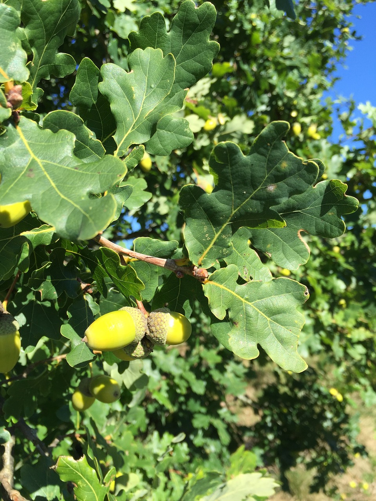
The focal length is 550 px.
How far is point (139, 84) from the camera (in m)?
0.267
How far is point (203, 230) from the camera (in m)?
0.248
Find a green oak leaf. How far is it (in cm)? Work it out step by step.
Pixel: (243, 193)
Edge pixels: (186, 246), (288, 128)
Size in the image = √((288 − 186)² + (246 − 128)²) = 156 px
Real size ≈ 6.8 cm
Depth = focal length × real size ÷ size in the image = 550 × 6.8 ÷ 156 = 24.0 cm
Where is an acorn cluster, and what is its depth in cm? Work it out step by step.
Pixel: (137, 332)
Edge pixels: (84, 338), (191, 326)
Size in the image = √((191 − 84)² + (338 − 326)²) = 108 px
Real size ≈ 4.9 cm
Depth = focal length × real size ÷ size in the image = 550 × 4.9 ÷ 108 = 25.0 cm
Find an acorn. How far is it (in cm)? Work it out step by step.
Pixel: (114, 330)
Edge pixels: (82, 341), (145, 319)
Size in the image = √((145 − 82)² + (341 − 319)²) = 67 px
Real size ≈ 2.9 cm
Depth = focal length × real size ÷ size in the image = 550 × 2.9 ÷ 67 = 23.8 cm
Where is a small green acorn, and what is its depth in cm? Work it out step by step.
Pixel: (168, 327)
Edge pixels: (147, 324), (191, 331)
Size in the image = √((191 − 147)² + (331 − 324)²) = 45 px
Real size ≈ 2.0 cm
Depth = focal length × real size ÷ size in the image = 550 × 2.0 ÷ 45 = 24.4 cm
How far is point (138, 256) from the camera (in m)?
0.256
